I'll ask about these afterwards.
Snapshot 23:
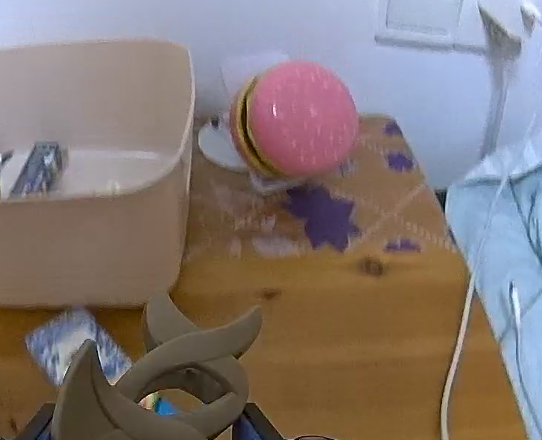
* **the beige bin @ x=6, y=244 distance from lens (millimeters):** 311
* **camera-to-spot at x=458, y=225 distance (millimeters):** 538
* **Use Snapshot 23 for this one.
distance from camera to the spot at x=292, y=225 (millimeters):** 456
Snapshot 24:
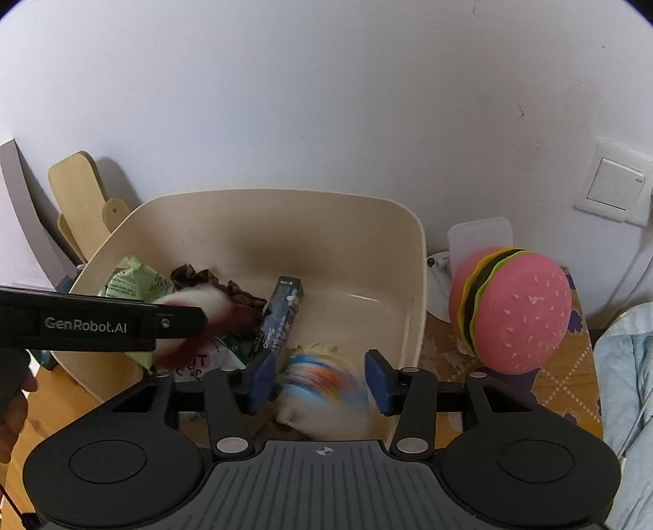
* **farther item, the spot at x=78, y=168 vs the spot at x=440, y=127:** spot at x=78, y=168
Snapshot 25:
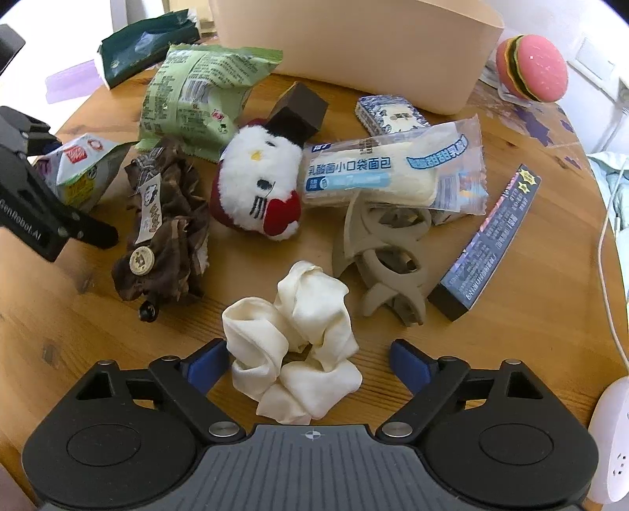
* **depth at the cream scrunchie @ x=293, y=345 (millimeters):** 135
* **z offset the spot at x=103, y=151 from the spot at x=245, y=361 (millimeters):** 26
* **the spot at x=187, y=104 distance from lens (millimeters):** 177
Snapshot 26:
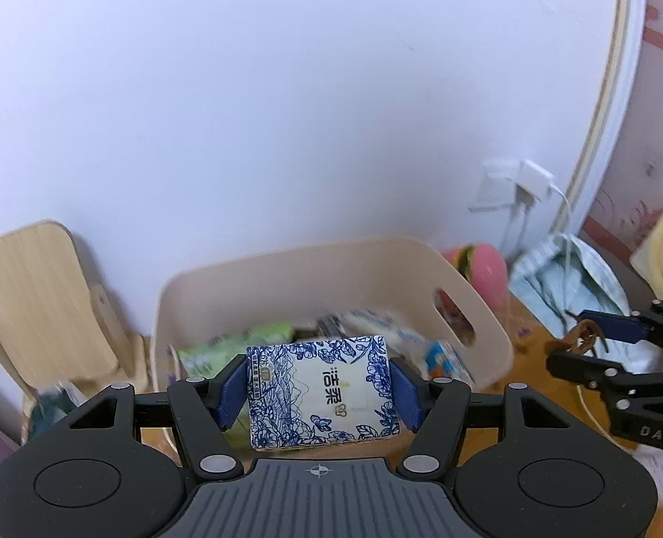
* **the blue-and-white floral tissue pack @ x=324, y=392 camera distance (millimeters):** 126
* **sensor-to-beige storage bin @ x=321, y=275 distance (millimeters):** 391
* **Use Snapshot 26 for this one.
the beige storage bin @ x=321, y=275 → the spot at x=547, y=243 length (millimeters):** 484
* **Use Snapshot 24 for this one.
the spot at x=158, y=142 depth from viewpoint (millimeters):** 274
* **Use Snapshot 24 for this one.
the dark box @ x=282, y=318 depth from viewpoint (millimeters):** 282
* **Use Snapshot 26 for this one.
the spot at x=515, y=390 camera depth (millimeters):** 86
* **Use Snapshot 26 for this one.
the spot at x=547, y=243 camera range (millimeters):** 588
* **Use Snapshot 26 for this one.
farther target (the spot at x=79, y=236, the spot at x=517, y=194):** spot at x=517, y=194
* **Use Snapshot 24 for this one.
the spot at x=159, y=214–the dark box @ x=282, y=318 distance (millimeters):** 180
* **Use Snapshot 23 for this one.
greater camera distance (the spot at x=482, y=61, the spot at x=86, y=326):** spot at x=482, y=61
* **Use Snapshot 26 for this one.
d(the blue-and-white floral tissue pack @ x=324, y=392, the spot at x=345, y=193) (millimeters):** 318
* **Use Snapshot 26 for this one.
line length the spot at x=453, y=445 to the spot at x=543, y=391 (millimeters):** 424
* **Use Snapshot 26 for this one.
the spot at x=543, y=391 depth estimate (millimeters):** 379
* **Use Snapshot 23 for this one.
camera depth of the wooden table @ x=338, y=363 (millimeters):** 362
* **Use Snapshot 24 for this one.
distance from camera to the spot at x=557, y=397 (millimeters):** 214
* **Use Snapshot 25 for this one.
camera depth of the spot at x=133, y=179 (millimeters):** 169
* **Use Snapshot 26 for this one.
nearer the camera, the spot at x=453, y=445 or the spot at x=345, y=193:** spot at x=453, y=445
